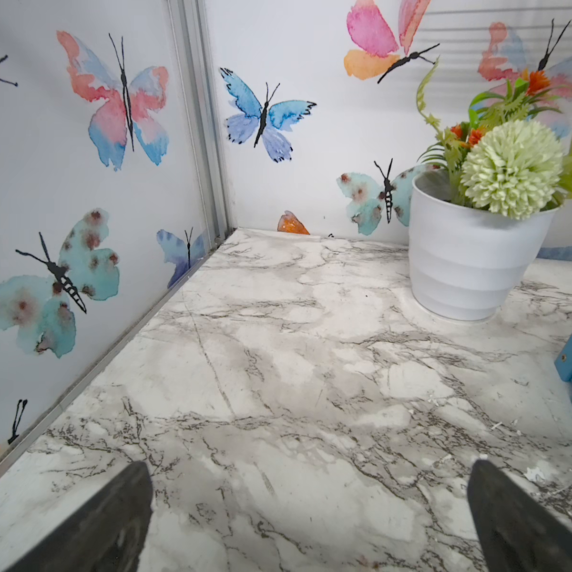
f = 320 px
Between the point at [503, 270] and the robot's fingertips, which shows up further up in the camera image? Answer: the point at [503, 270]
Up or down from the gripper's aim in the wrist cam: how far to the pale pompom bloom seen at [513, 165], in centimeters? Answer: 6.1 cm up
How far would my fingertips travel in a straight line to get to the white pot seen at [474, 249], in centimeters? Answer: approx. 24.3 cm
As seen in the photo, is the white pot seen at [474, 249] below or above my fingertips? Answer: above
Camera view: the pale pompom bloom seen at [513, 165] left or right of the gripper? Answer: right
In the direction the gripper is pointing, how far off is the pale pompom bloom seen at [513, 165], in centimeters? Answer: approx. 17.2 cm
